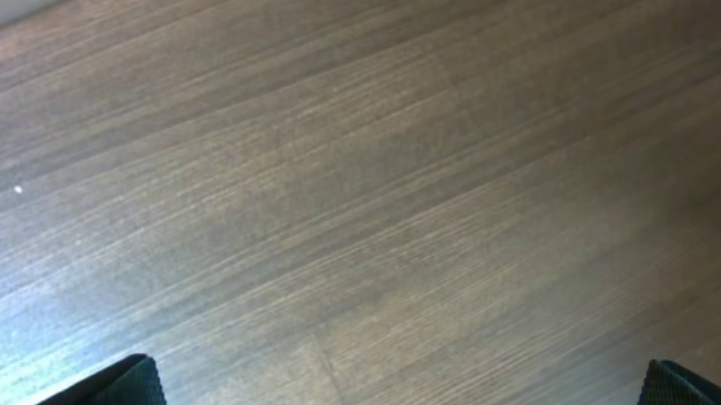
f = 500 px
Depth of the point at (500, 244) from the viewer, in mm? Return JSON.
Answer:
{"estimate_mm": 349}
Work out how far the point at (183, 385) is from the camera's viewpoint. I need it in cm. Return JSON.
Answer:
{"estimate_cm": 33.9}
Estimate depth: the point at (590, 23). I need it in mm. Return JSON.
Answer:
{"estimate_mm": 368}
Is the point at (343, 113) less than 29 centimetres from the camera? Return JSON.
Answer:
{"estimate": false}
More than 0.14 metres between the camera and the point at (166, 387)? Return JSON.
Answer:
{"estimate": true}
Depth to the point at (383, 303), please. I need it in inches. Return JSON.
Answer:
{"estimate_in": 13.6}
